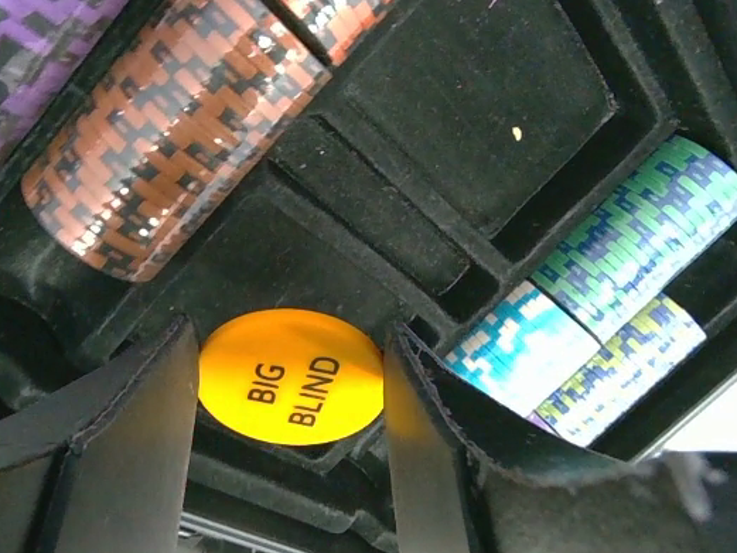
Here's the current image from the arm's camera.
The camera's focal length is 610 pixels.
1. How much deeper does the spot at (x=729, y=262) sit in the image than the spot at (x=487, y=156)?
0.048 metres
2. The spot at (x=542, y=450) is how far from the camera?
0.075 metres
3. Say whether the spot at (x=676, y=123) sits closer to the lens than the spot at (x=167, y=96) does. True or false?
False
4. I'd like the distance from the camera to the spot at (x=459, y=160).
0.206 metres
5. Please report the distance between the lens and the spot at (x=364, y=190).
0.197 metres
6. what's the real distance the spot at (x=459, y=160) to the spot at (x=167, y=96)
0.109 metres
